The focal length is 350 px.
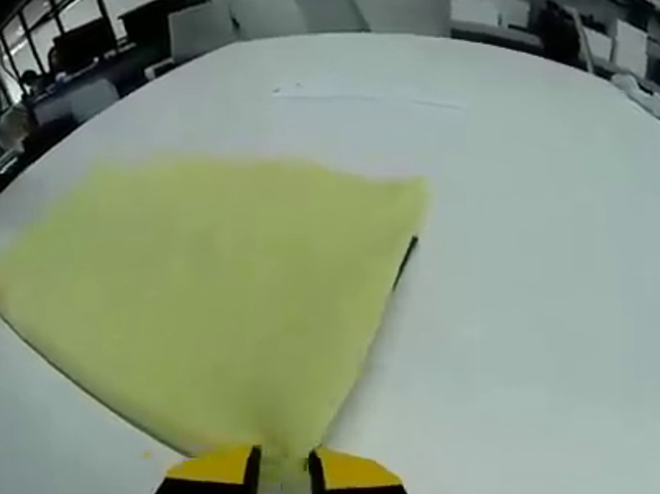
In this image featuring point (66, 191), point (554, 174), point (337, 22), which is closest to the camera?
point (554, 174)

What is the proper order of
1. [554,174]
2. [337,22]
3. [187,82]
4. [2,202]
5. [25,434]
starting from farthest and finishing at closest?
[337,22] > [187,82] > [2,202] > [554,174] > [25,434]

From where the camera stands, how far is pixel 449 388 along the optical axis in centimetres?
14.3

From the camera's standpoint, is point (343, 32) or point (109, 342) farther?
point (343, 32)

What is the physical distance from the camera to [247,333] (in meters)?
0.158

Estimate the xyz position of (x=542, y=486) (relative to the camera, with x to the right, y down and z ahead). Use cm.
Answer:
(9.8, 9.6, 10.1)

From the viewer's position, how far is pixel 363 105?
15.50 inches

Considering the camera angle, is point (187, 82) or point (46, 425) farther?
point (187, 82)

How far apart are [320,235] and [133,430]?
151 mm

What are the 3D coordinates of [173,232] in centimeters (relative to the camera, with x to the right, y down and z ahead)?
(-11.1, -1.3, 23.0)

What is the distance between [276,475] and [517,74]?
713 millimetres

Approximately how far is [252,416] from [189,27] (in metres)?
2.455

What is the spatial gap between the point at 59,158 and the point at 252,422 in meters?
0.597

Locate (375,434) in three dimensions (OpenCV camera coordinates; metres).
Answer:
(0.021, 0.077, 0.130)

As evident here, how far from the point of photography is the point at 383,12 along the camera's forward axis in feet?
6.860

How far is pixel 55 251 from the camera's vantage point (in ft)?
0.782

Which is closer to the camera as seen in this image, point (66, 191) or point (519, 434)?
point (519, 434)

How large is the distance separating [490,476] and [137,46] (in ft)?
10.170

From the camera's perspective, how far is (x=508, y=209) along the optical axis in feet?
0.766

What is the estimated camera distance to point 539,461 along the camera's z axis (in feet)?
0.361

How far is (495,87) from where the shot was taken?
0.457 metres

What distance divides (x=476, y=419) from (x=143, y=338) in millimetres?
172

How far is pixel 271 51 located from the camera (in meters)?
0.759
